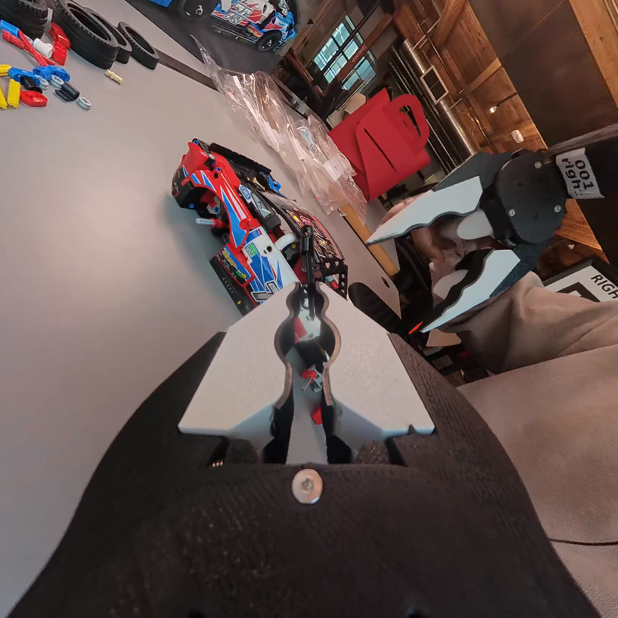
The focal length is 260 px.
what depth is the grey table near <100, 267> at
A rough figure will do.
I'd say 15cm.
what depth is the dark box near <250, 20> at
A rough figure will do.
I'd say 47cm.
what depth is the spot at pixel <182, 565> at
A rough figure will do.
I'd say 4cm.
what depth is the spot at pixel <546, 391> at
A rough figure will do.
I'd say 28cm.
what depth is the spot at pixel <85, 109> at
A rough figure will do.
I'd say 20cm.
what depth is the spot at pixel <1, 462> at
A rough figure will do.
I'd say 9cm.
